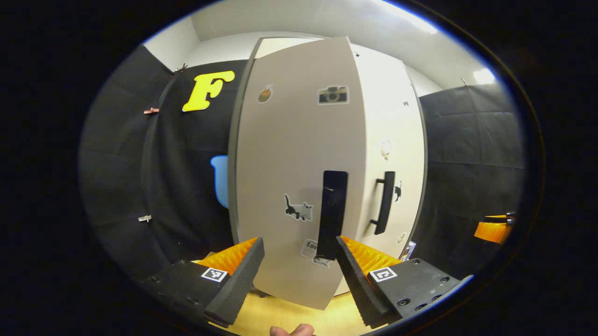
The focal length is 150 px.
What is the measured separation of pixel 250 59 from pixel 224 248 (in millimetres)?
1028

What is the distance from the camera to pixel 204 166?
0.667 metres

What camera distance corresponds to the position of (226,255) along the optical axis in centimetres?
9.4

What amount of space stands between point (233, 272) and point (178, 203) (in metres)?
0.849

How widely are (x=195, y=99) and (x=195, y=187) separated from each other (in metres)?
0.581

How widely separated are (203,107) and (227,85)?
0.202 metres

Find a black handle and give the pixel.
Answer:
(333,214)

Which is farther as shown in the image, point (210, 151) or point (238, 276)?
point (210, 151)

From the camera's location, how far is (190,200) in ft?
2.120

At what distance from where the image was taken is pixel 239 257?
0.095 m

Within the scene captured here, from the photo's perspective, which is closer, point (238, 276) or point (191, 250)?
point (238, 276)

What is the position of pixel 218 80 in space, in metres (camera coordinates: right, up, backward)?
(-0.484, 0.609, -0.657)

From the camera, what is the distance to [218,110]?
2.197ft

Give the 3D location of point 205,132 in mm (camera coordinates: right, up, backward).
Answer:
(-494, 220, -658)

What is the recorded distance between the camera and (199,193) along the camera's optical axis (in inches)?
26.09

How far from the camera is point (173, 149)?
60.4cm

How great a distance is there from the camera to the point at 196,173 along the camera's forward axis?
657mm
